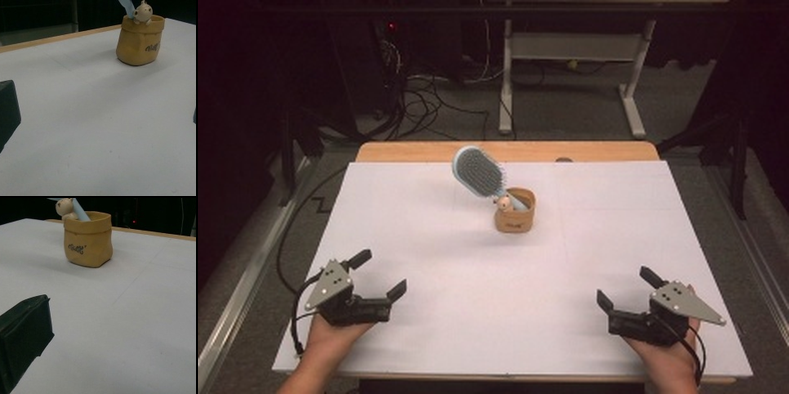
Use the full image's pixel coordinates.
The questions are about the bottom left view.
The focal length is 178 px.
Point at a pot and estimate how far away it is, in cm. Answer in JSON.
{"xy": [87, 238], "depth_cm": 27.5}
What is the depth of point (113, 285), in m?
0.260
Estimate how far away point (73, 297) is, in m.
0.237
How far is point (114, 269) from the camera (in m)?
0.300
